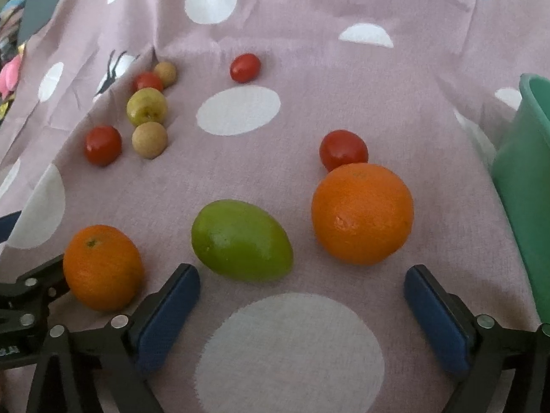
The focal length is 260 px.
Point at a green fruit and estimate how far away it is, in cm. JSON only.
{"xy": [236, 238], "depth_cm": 9.7}
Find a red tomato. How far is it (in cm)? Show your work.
Position in the image: (342, 146)
Opposite edges: (319, 154), (364, 143)
Size in pixels = √((364 - 319)² + (154 - 143)²) = 46 px
Actual size ≈ 2.6 cm
Distance = focal length · actual size / size in pixels = 260 · 2.6 / 46 = 14.7 cm
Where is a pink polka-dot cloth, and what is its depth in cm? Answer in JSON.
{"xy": [395, 24], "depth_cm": 24.8}
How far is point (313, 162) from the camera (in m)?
0.162
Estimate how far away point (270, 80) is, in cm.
22.4
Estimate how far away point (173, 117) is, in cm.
19.4
